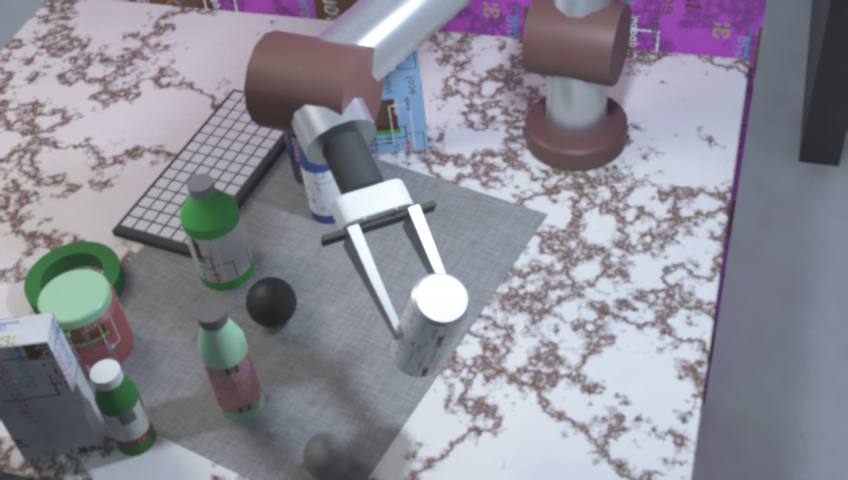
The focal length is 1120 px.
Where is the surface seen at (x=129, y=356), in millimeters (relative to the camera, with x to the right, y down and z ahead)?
(-337, 133, 1287)

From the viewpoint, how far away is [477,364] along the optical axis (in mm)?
1237

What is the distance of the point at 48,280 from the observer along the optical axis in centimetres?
137.3

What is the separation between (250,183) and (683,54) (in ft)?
2.09

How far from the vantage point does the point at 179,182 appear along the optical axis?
146.5cm

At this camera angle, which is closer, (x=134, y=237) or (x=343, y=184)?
(x=343, y=184)

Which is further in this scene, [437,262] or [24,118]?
[24,118]

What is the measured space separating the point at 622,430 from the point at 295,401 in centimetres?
35.0

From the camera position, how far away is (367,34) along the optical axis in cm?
113.7

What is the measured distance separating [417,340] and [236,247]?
1.208 feet

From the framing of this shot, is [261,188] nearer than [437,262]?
No

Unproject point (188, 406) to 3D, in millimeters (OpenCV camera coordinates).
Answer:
(-257, 182, 1229)

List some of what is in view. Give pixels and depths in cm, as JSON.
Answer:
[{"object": "bottle", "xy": [228, 363], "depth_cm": 113.9}, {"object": "keyboard", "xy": [211, 153], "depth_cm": 150.1}]

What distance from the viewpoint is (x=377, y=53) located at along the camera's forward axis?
1141 mm

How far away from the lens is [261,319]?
1266 millimetres

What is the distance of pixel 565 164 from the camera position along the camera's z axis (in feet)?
4.70

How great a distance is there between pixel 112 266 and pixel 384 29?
0.47 meters

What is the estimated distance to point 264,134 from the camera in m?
1.52
